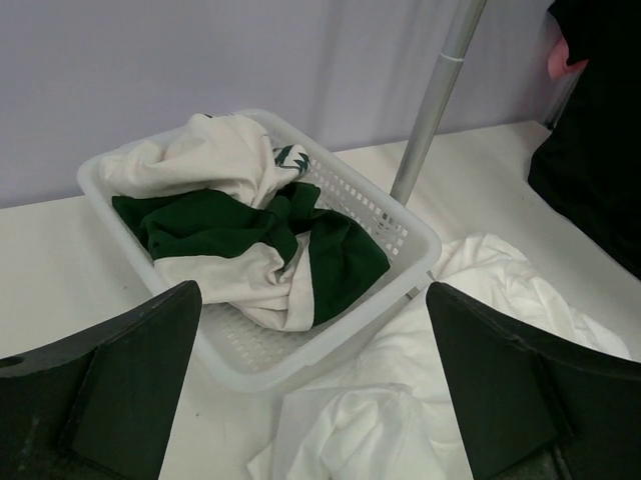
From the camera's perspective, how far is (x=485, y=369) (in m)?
0.10

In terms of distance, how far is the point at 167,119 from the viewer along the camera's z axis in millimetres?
528

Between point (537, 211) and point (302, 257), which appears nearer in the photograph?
point (302, 257)

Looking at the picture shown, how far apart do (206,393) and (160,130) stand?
0.36 meters

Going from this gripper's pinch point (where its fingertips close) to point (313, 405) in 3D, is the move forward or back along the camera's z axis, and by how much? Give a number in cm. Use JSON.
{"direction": "forward", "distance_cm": 17.2}

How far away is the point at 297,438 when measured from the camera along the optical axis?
0.32 m

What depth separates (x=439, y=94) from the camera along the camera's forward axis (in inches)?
14.65

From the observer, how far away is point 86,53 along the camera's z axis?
436mm

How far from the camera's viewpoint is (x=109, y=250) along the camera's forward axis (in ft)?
1.60

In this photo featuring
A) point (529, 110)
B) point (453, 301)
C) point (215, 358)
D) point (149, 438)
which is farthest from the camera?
point (529, 110)

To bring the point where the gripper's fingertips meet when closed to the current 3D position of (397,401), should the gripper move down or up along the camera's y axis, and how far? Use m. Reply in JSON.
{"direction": "down", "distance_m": 0.103}

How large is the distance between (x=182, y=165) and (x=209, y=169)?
0.03 m

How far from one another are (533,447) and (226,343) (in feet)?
1.20

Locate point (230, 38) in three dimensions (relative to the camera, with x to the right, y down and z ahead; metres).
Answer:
(-0.114, -0.258, 0.485)

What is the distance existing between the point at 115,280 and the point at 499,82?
0.73 meters

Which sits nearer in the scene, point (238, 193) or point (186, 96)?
point (238, 193)

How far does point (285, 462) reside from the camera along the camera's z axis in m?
0.32

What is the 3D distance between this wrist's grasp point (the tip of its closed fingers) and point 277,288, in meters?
0.26

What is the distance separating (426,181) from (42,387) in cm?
63.8

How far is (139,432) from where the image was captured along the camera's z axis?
99mm

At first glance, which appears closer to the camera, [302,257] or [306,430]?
[306,430]

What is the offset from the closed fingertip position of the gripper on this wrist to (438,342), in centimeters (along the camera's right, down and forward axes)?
(4.4, 1.7, -0.8)

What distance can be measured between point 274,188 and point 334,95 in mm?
271

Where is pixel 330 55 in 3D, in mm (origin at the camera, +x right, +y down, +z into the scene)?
(11, -269, 555)

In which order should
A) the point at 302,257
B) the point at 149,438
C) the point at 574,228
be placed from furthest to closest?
the point at 574,228
the point at 302,257
the point at 149,438

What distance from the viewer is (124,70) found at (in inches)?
18.26

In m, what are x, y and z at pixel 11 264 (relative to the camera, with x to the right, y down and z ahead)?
(-0.368, 0.025, 0.457)
